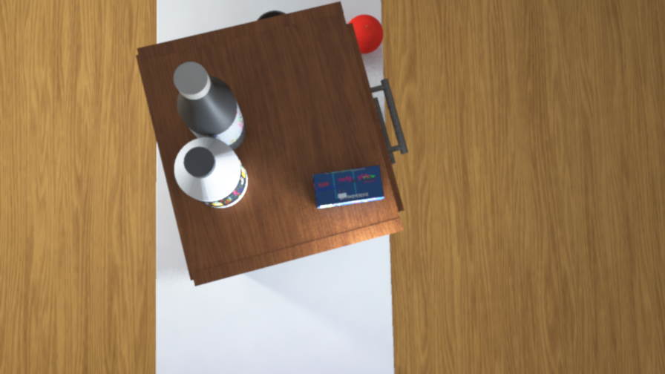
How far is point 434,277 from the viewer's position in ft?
7.163

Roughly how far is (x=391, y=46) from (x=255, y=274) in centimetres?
128.5

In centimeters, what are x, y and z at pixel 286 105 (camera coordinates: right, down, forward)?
(-5.9, -10.6, 76.6)

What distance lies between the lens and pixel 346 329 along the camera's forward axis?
1273 mm

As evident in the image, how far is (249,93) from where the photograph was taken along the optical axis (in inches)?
30.08

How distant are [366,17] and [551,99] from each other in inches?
49.85

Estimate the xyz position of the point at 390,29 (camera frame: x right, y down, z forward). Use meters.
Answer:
(0.222, -0.602, 2.270)

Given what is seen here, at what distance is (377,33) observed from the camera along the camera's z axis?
4.173 ft

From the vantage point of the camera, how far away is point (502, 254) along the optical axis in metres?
2.208

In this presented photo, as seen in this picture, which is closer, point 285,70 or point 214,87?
point 214,87

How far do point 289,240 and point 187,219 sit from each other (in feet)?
0.425

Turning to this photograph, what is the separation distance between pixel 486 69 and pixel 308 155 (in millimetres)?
1689

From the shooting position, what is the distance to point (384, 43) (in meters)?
2.262

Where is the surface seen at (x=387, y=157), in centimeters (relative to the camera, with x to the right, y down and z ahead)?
(7.2, -3.9, 78.6)

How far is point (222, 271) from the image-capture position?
738 mm

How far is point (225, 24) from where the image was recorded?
132.4 cm

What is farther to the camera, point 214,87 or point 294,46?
point 294,46

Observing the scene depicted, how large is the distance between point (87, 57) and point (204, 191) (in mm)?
1808

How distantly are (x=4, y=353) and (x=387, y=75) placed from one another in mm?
1686

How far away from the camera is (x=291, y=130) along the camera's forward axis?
2.502 ft

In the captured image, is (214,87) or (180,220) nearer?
(214,87)
